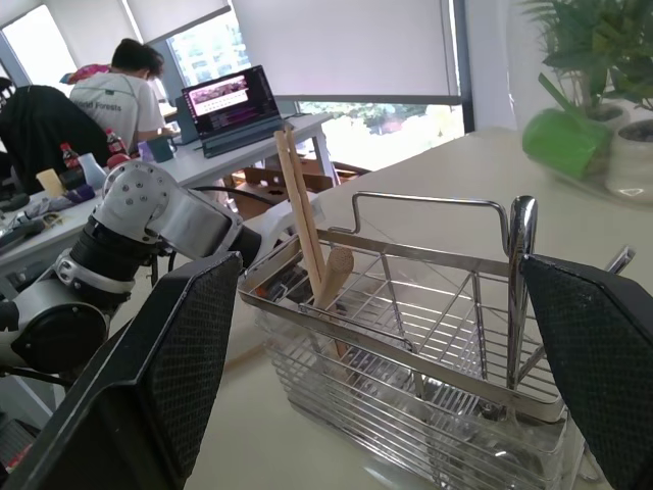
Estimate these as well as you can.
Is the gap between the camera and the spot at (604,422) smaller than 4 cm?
no
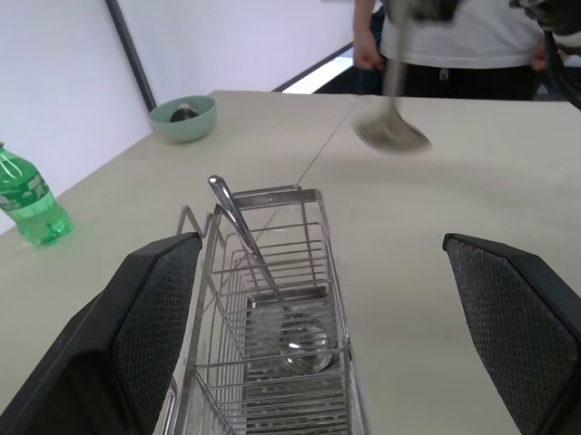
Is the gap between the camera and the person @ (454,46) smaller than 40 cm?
no
